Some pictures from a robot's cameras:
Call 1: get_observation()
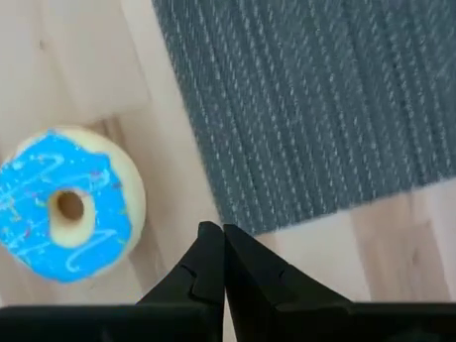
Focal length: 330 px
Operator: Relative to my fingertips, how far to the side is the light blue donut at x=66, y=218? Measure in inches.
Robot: Probably 3.1 inches left.
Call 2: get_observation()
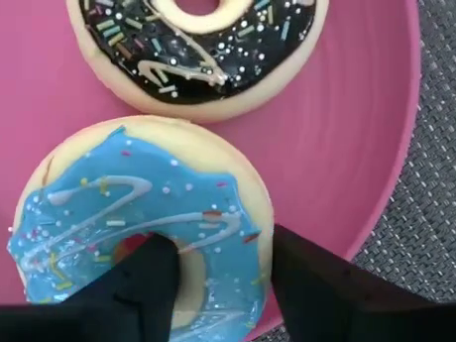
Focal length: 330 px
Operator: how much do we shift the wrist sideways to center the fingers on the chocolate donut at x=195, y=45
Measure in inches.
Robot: Roughly 0.4 inches left for the chocolate donut at x=195, y=45.
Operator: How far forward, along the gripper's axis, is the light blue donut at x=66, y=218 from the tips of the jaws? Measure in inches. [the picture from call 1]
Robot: 2.5 inches.
